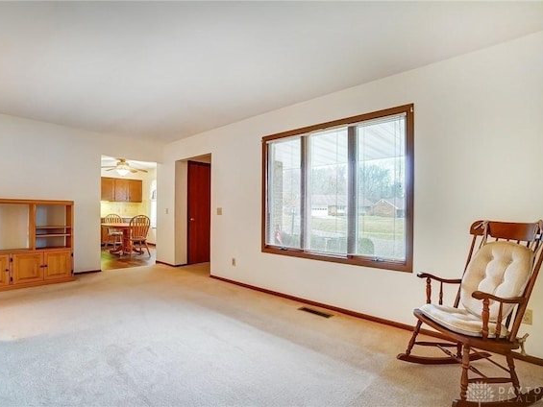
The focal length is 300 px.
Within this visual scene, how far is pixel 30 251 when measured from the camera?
4.23 m

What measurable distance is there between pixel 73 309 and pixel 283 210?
268cm

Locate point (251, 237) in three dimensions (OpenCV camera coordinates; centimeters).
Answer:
(-30, 50, 441)

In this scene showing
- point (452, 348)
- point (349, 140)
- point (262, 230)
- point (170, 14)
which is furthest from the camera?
point (262, 230)

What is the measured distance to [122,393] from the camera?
182 cm

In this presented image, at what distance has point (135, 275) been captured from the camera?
5.01 m

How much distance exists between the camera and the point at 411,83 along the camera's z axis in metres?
2.93

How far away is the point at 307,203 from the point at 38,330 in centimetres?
301

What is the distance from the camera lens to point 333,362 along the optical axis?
225 cm

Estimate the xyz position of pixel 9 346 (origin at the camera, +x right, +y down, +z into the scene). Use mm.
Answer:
(-2096, 1140, 2373)

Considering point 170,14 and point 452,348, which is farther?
point 452,348

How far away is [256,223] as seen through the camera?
14.3ft

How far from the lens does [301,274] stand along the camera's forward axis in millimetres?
3760

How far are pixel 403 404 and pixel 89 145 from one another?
563 cm

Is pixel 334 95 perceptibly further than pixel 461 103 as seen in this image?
Yes

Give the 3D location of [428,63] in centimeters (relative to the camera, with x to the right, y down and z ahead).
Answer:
(143, -127, 280)

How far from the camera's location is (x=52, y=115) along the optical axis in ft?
14.2

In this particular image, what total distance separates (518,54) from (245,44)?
2133 mm

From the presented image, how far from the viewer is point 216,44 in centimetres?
243

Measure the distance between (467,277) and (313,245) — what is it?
1.72 m

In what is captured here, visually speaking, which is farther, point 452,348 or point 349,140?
point 349,140

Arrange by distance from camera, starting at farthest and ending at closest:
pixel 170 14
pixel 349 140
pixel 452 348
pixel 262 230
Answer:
1. pixel 262 230
2. pixel 349 140
3. pixel 452 348
4. pixel 170 14

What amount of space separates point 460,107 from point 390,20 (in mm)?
1049
